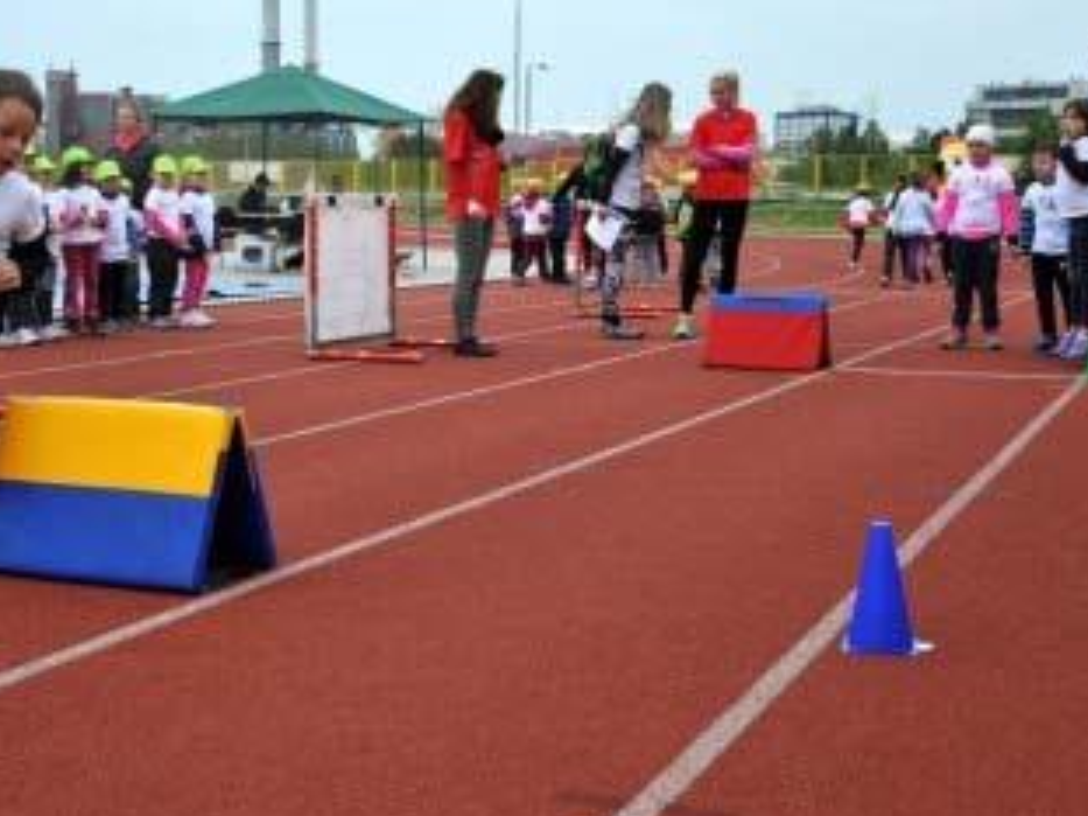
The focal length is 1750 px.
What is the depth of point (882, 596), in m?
5.207
